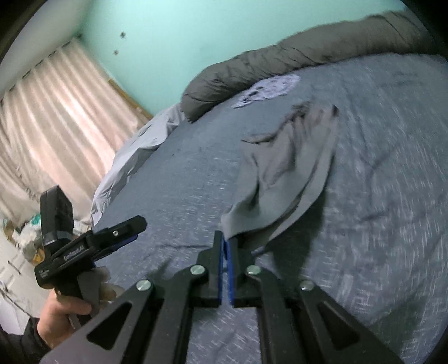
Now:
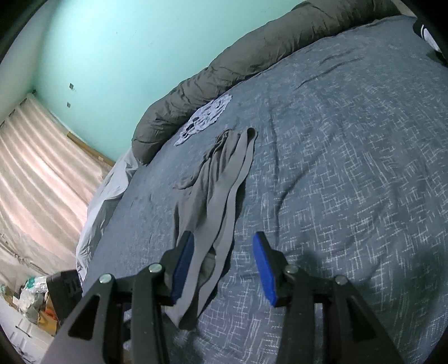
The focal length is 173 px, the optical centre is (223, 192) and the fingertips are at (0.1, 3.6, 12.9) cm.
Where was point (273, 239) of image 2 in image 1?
[367, 200]
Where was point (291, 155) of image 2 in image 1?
[376, 138]
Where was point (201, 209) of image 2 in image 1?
[290, 159]
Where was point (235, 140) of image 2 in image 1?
[317, 112]
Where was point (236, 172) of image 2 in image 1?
[322, 139]
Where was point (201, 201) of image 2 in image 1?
[290, 152]
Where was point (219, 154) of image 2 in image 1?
[303, 120]
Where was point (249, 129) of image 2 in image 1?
[333, 106]
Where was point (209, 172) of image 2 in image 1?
[295, 132]
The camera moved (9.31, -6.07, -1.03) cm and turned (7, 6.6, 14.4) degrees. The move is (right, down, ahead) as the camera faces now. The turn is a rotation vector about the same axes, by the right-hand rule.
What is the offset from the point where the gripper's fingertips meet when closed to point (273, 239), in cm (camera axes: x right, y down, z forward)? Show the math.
In image 1: (367, 200)
Lens distortion: too large to triangulate
Depth ≈ 17.3 cm
Right of the camera ≈ 5.3 cm
Down from the camera ≈ 5.0 cm
Offset = (right, down, depth) - fingertips = (5.3, 5.0, 17.3) - (0.1, 3.6, 12.9) = (5.2, 1.4, 4.4) cm
Between the fingers? no
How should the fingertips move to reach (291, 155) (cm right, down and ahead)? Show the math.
In image 1: (376, 138)
Lens distortion: too large to triangulate
Depth ≈ 22.1 cm
Right of the camera ≈ 9.4 cm
Down from the camera ≈ -5.1 cm
Offset = (right, down, depth) - fingertips = (9.4, -5.1, 22.1) - (0.1, 3.6, 12.9) = (9.3, -8.7, 9.2) cm
Between the fingers? no
